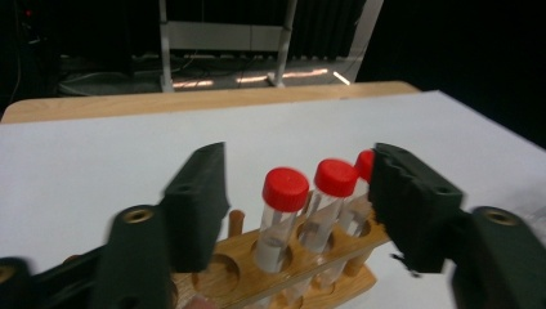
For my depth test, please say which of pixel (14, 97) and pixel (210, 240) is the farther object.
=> pixel (14, 97)
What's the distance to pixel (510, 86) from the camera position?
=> 98.2 cm
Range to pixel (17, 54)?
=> 108.9 cm
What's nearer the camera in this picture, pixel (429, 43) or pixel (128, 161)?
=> pixel (128, 161)
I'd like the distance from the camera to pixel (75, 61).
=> 175.3 cm
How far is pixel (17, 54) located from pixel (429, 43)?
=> 174.3 cm
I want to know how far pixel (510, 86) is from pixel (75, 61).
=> 225.7 cm
